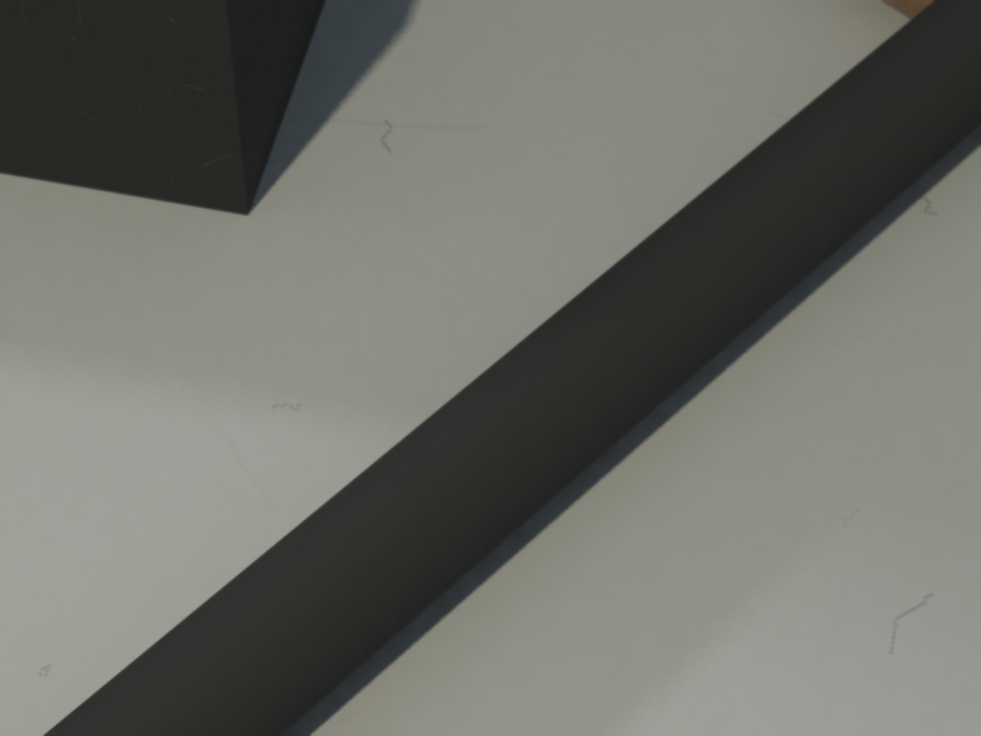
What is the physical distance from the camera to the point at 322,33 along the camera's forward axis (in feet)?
1.678

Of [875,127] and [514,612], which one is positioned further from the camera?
[875,127]

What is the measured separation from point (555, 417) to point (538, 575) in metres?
0.029

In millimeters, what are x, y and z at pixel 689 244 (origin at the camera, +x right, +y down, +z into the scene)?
(36, -22, 444)

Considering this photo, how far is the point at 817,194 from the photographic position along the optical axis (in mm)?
455

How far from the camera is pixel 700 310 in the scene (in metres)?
0.440

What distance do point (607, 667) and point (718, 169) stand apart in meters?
0.117

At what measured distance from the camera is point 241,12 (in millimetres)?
447

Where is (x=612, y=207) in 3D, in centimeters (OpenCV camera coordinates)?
(2.4, -3.2, 48.3)

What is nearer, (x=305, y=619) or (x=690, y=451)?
(x=305, y=619)

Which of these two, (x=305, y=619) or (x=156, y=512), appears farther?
(x=156, y=512)

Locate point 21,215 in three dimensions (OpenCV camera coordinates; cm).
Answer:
(-9.2, -3.0, 48.0)

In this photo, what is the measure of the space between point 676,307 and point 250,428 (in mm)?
81

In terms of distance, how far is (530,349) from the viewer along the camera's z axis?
0.431m

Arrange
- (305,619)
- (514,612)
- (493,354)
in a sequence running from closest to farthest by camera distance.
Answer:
1. (305,619)
2. (514,612)
3. (493,354)

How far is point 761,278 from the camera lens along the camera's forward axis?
44.8 cm

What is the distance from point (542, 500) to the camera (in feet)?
1.395

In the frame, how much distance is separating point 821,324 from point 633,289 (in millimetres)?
47

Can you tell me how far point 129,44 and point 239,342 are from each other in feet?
0.193

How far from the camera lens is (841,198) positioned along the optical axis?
0.458 meters

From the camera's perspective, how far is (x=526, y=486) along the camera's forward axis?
42.0cm

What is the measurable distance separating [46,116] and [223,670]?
13.2cm

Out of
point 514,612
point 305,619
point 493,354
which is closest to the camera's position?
point 305,619
